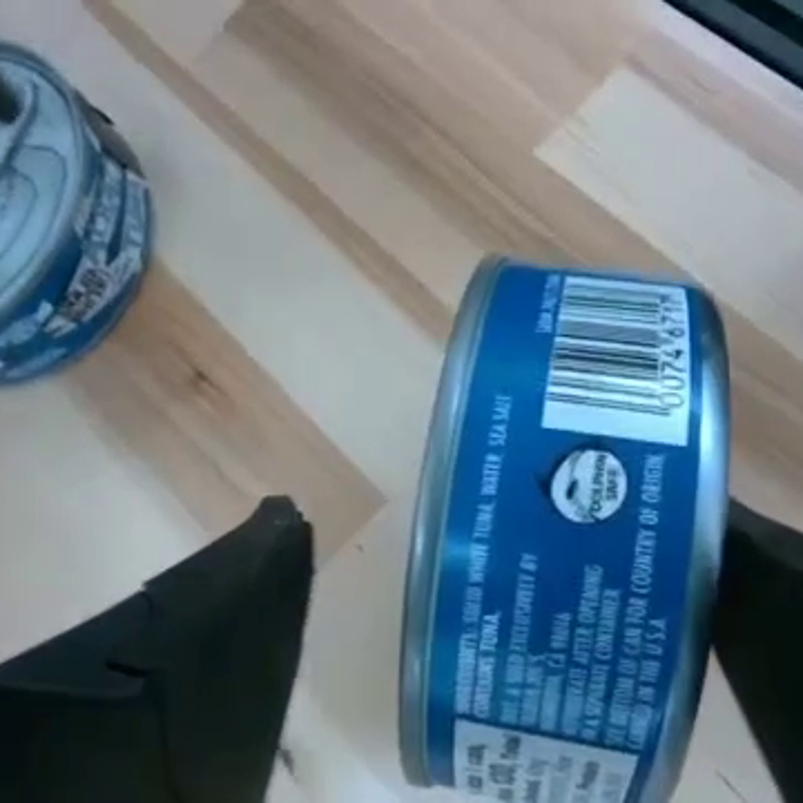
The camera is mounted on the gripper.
The gap between the jaw tips and the blue tin seen at (572,525) is about 3.1 cm.
